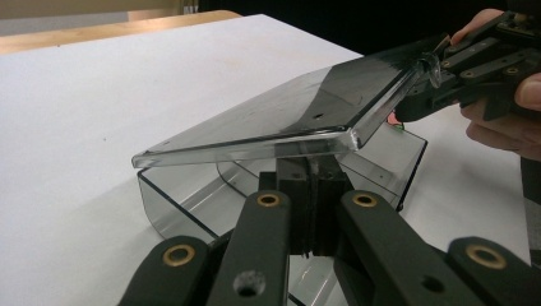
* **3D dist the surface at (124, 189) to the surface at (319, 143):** 16 centimeters
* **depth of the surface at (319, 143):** 8 centimeters
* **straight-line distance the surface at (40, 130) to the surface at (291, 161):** 23 centimeters
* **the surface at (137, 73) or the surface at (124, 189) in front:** the surface at (124, 189)
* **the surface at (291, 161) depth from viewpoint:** 9 centimeters
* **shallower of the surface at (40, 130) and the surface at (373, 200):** the surface at (373, 200)
